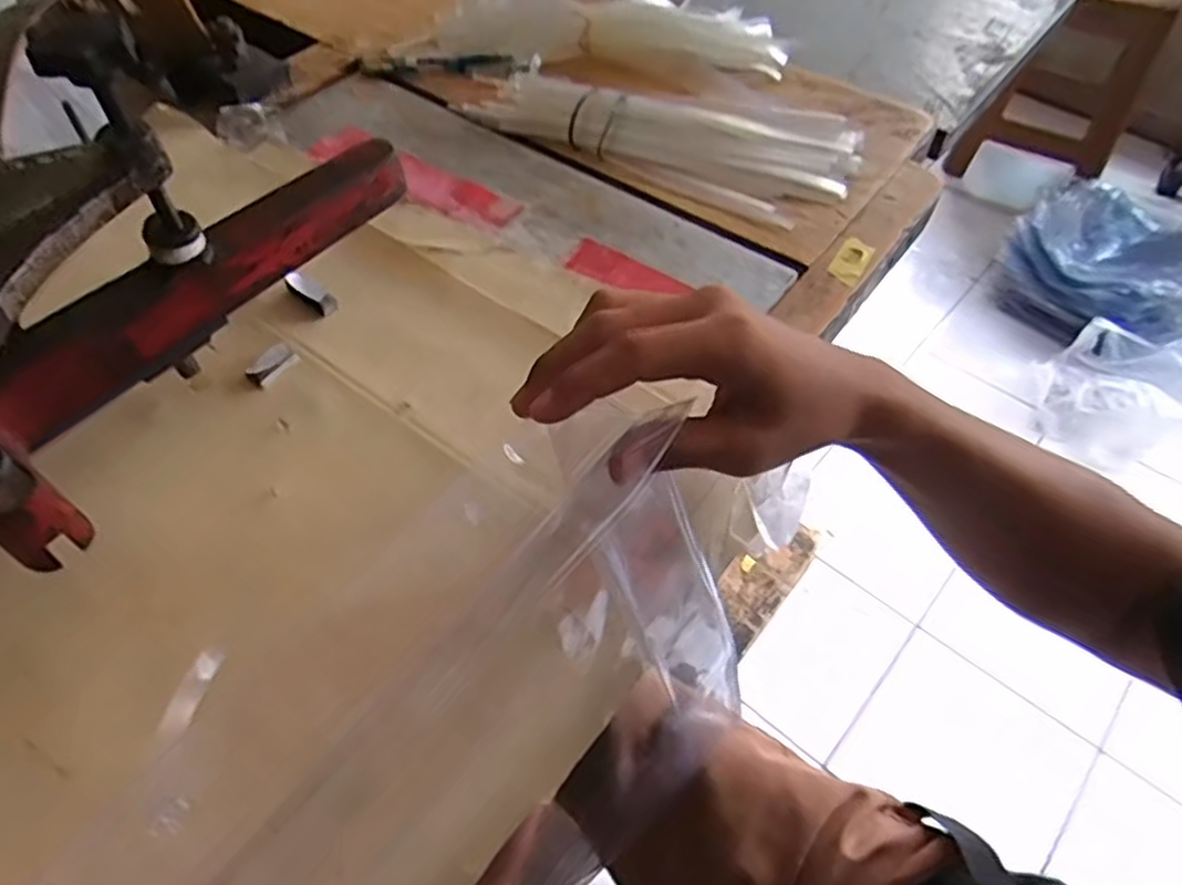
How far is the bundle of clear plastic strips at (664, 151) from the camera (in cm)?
54.5
